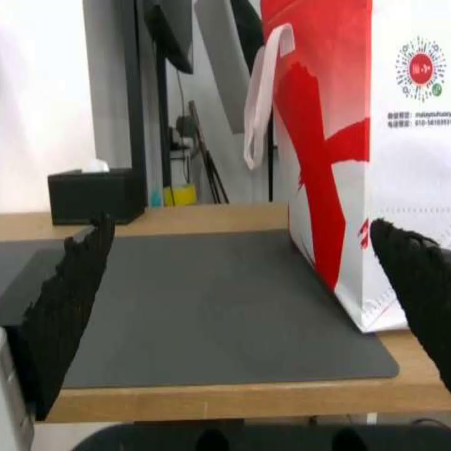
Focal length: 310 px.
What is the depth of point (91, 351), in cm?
30.4
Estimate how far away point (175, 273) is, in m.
0.463
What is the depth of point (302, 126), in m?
0.345
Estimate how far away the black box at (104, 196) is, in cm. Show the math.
Physical size ≈ 22.4 cm
Edge pixels: (50, 197), (145, 196)
Apparent size = √((145 − 50)² + (197 − 196)²) = 95 px
Depth = focal length × physical size / apparent size = 310 × 22.4 / 95 = 73.1 cm
